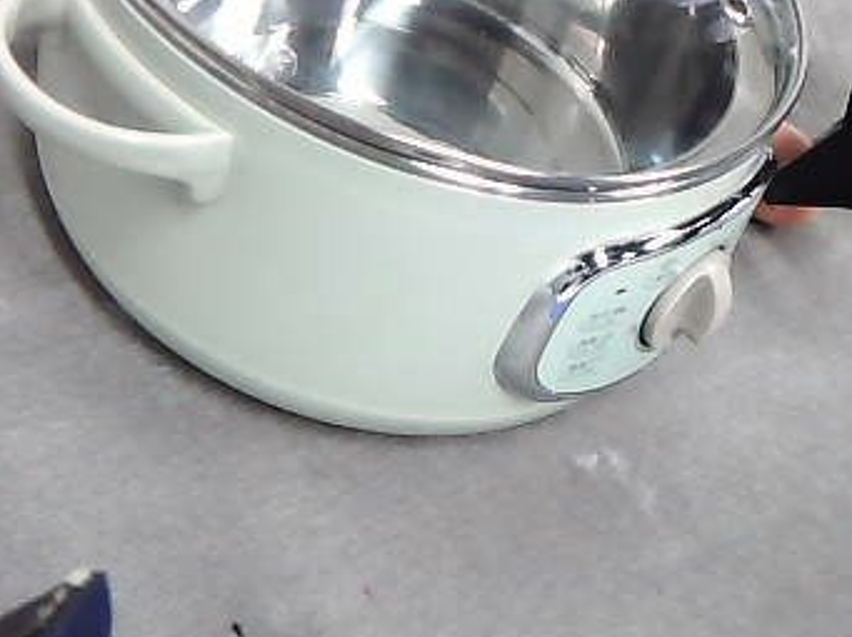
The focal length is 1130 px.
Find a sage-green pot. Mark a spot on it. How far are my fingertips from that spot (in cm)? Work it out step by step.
Where the fingertips would meet: pixel (494, 605), depth ~ 13.3 cm
Sage-green pot: pixel (306, 276), depth ~ 31.6 cm
Forward = object depth - fingertip depth = 31.6 - 13.3 = 18.3 cm
Right of the fingertips ~ -5.3 cm
Down from the fingertips ~ -5.5 cm
Total distance = sqrt(forward**2 + right**2 + down**2) = sqrt(18.3**2 + (-5.3)**2 + (-5.5)**2) = 19.8 cm
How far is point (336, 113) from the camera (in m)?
0.279
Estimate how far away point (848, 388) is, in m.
0.491
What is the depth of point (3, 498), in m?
0.346
